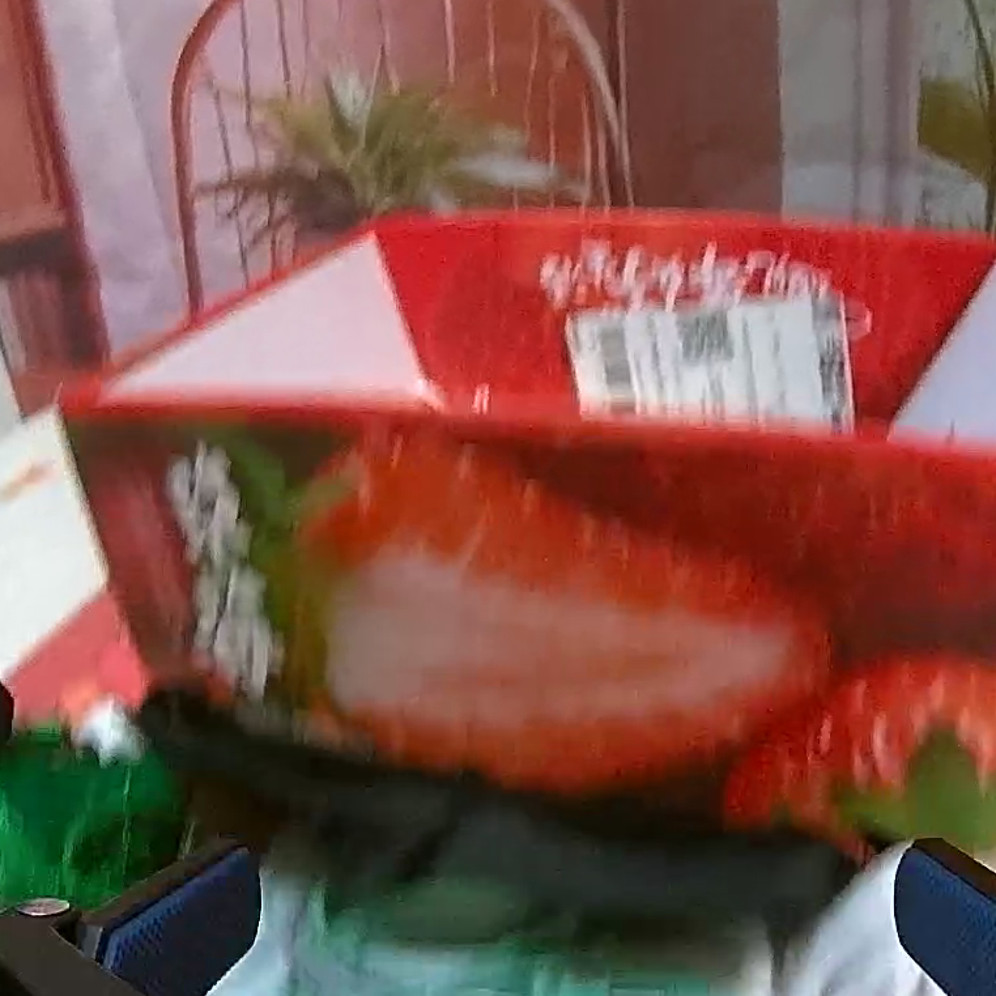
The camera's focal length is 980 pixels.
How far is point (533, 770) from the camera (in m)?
0.322
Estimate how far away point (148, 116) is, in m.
0.780
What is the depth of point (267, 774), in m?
0.303
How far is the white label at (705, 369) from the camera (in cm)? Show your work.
Real span ~ 14.0 cm
Edge pixels: (575, 379), (848, 360)
Span in pixels = sqrt((848 - 575)**2 + (379 - 360)**2) = 274 px
Distance from the camera = focal length * real span / span in pixels = 980 * 14.0 / 274 = 50.1 cm
